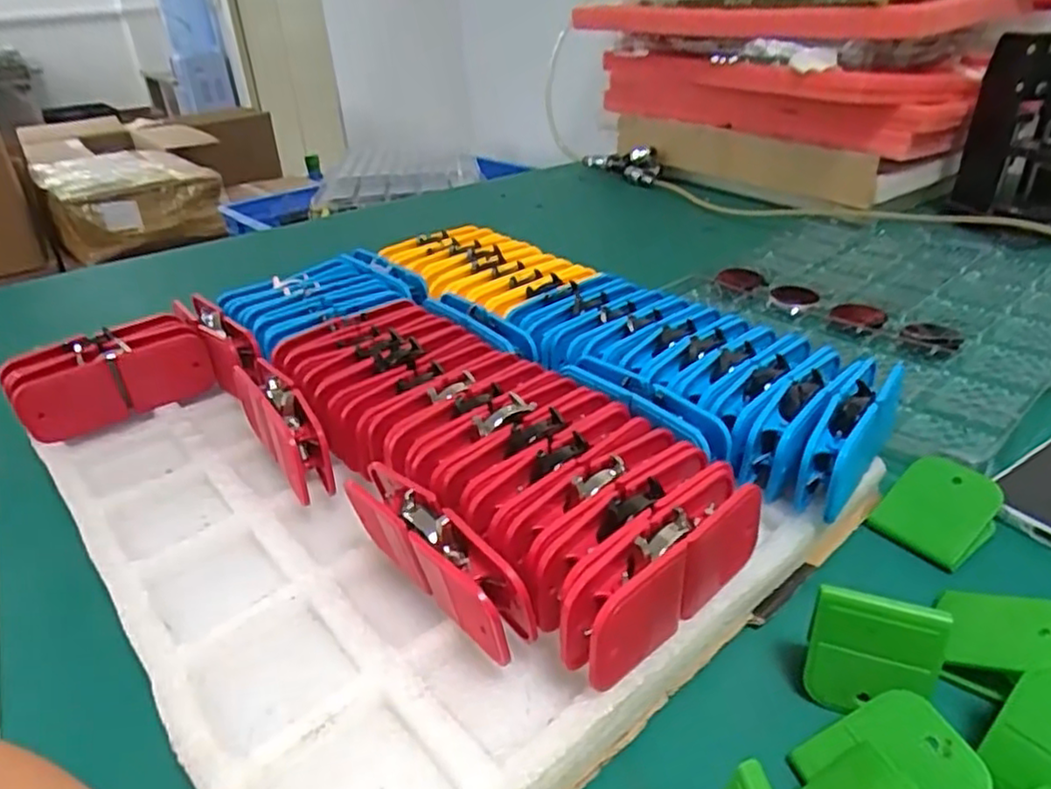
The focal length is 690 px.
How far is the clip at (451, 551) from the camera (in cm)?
30.5
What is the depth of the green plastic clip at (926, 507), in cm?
37.3
